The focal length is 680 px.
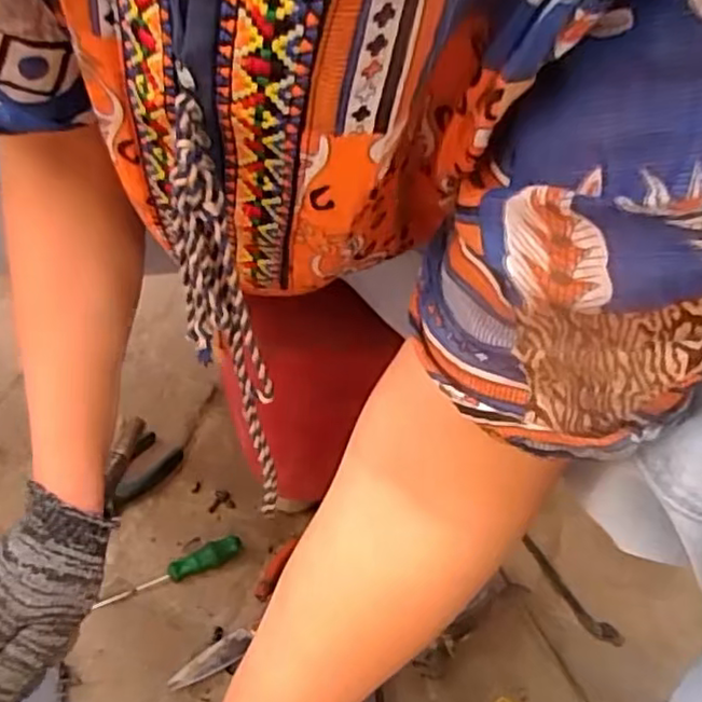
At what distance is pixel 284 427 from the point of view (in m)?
0.572

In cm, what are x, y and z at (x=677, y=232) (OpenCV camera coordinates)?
(7.4, -2.6, 18.8)

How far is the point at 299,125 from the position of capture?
0.225m

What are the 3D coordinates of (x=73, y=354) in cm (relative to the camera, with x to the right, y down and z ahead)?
(-16.0, 0.3, 37.1)

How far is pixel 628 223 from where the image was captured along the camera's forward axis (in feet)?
0.630

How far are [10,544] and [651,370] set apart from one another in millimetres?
337

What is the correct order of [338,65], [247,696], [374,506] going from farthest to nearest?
[247,696] > [374,506] > [338,65]

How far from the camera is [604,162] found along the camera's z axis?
194 millimetres

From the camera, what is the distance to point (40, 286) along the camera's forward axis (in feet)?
1.195

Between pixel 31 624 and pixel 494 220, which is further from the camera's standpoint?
pixel 31 624

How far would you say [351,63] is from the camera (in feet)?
0.671

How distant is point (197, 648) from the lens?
0.524 m

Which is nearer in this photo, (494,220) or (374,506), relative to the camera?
(494,220)

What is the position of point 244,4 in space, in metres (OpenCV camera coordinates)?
(-0.032, -0.090, 0.196)

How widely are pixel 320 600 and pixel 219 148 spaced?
0.195 m

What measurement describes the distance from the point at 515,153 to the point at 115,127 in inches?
5.90

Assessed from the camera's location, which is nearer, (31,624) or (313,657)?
(313,657)

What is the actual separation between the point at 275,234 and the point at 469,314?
93mm

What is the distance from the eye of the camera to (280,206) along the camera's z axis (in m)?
0.266

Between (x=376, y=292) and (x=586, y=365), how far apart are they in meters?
0.316

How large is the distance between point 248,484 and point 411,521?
0.407 m

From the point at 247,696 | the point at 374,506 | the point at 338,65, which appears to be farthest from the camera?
the point at 247,696

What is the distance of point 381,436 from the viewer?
291mm
